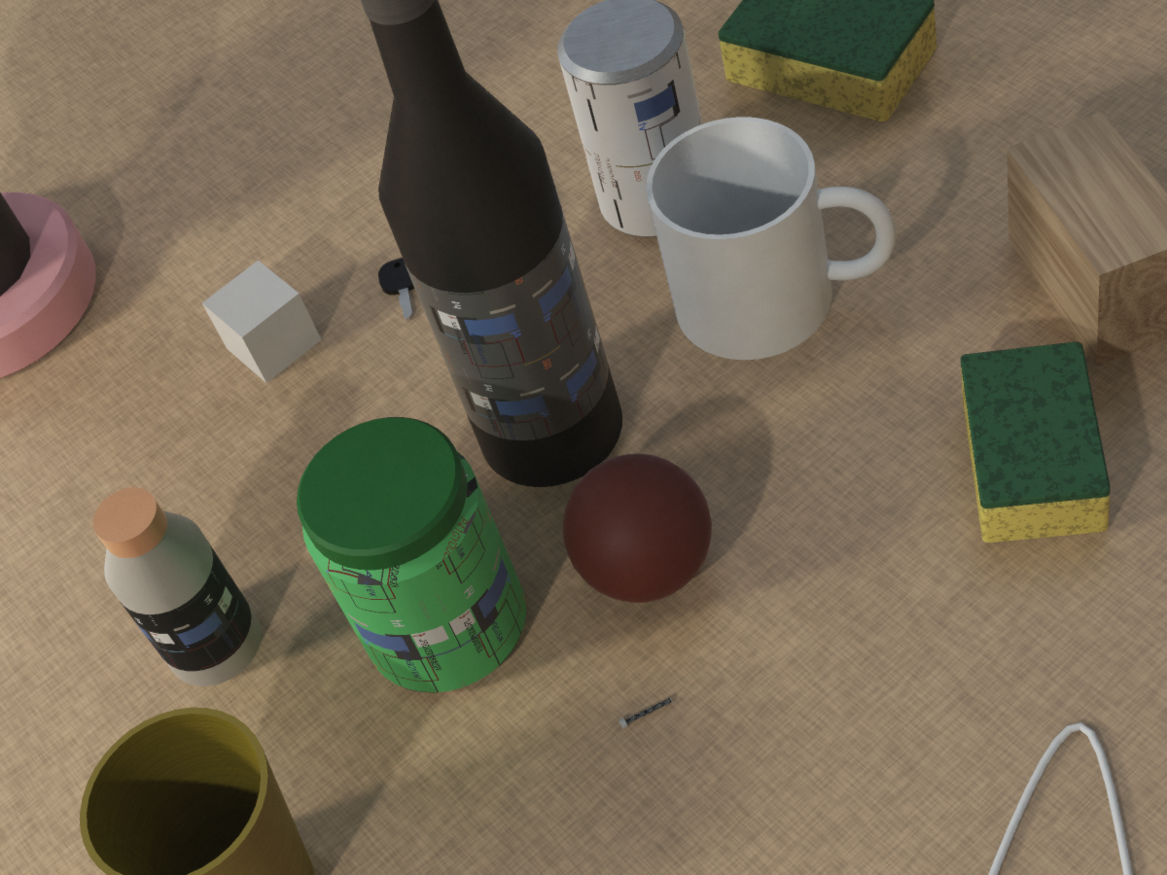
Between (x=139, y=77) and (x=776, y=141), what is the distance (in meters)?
0.482

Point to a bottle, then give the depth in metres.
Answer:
(176,588), 0.831 metres

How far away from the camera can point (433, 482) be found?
2.575 ft

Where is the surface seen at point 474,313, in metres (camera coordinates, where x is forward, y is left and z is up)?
(0.819, 0.049, 0.056)

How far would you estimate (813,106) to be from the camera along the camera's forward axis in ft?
3.450

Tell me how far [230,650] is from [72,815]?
0.106 metres

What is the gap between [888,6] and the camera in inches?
40.72

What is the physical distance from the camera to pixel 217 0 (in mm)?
1228

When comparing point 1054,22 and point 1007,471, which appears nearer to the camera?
point 1007,471

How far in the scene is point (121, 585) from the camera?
0.831 meters

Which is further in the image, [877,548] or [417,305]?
[417,305]

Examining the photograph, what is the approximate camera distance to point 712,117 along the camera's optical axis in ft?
3.488

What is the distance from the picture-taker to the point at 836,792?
0.792m

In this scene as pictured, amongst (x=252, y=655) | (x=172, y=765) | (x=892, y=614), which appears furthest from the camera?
(x=252, y=655)

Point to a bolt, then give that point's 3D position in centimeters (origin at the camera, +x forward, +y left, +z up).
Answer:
(644,713), at (83.1, -2.8, -12.6)

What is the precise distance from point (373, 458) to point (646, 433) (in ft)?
0.597

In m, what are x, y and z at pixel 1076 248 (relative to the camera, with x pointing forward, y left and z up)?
(0.866, -0.234, 0.090)

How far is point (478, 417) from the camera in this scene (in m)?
0.894

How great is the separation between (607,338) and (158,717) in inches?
13.05
